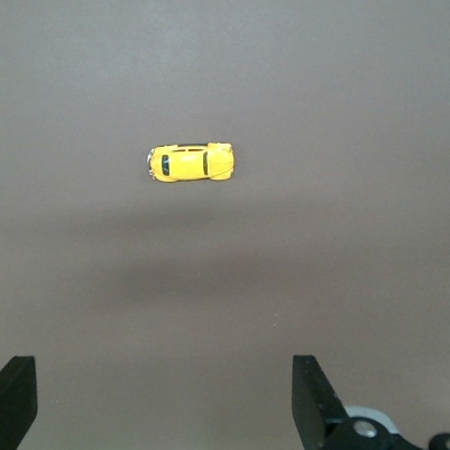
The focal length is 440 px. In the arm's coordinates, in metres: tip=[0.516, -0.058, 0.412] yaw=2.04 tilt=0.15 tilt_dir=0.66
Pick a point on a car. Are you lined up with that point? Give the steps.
Car: at (171, 162)
Going straight down, the gripper lands at: (175, 177)
Offset right in the image ≈ -0.005 m
Offset up in the image ≈ 0.019 m
Image right, in the arm's axes = (cos(yaw), sin(yaw)) = (cos(2.04), sin(2.04)) = (-0.452, 0.892)
Image up, in the arm's axes = (-sin(yaw), cos(yaw)) = (-0.892, -0.452)
Move = offset right · image right + offset up · image up = -0.005 · (-0.452, 0.892) + 0.019 · (-0.892, -0.452) = (-0.015, -0.013) m
New position = tip + move = (0.516, -0.058) + (-0.015, -0.013) = (0.501, -0.071) m
Distance to move = √((-0.015)² + (-0.013)²) = 0.01985 m
Lined up (within 0.02 m)? 0.01985 < 0.02, so yes
